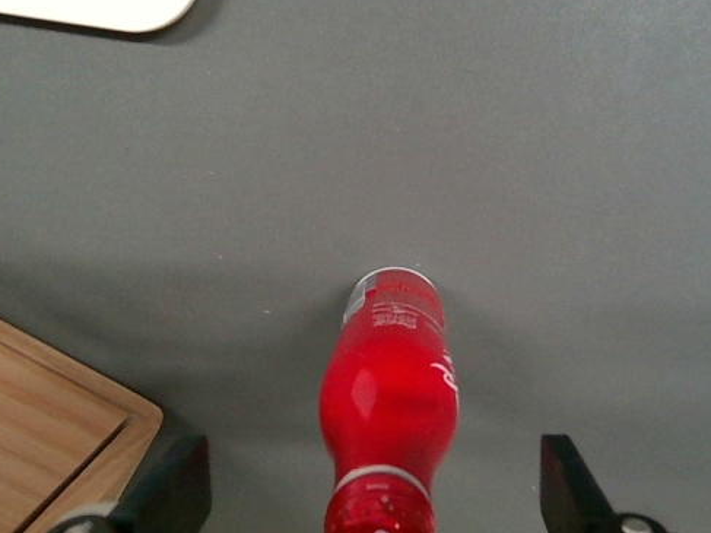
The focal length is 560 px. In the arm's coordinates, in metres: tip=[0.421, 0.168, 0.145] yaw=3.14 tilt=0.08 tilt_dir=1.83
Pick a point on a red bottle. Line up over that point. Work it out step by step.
Red bottle: at (389, 399)
Going straight down, the gripper lands at: (368, 446)
Gap right in the picture: about 0.005 m
Gap up in the picture: about 0.000 m
Picture right, in the arm's axes = (cos(yaw), sin(yaw)) = (cos(3.14), sin(3.14)) = (-1.000, 0.002)
Picture up, in the arm's axes = (-sin(yaw), cos(yaw)) = (-0.002, -1.000)
Move = gap right * picture right + gap up * picture up = 0.005 * (-1.000, 0.002) + 0.000 * (-0.002, -1.000) = (-0.005, 0.000) m
Goal = tip + move = (0.421, 0.168) + (-0.005, 0.000) = (0.416, 0.168) m
Distance to move = sqrt((-0.005)^2 + 0.000^2) = 0.005 m
Lined up before the move (within 0.02 m)? 0.005 < 0.02, so yes
